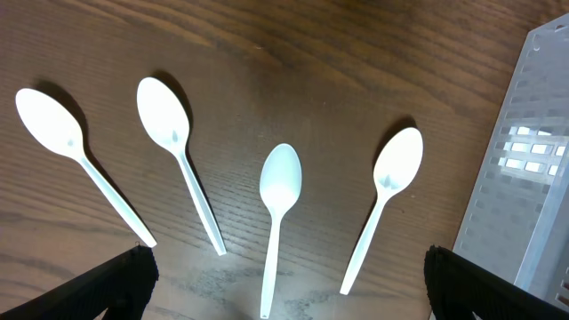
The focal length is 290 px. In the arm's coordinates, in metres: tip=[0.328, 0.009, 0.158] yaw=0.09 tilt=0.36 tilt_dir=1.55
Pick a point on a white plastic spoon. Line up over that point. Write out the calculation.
White plastic spoon: at (281, 174)
Going straight down, the gripper lands at: (277, 180)
Error right in the image ≈ 0.004 m
Error up in the image ≈ 0.006 m
Image right, in the arm's axes = (cos(yaw), sin(yaw)) = (cos(0.09), sin(0.09)) = (0.996, 0.090)
Image up, in the arm's axes = (-sin(yaw), cos(yaw)) = (-0.090, 0.996)
Move = error right * image right + error up * image up = 0.004 * (0.996, 0.090) + 0.006 * (-0.090, 0.996) = (0.003, 0.006) m
New position = tip + move = (0.328, 0.009) + (0.003, 0.006) = (0.331, 0.015) m
Length of the move = sqrt(0.003^2 + 0.006^2) = 0.007 m
Already lined up (within 0.02 m)? 0.007 < 0.02, so yes
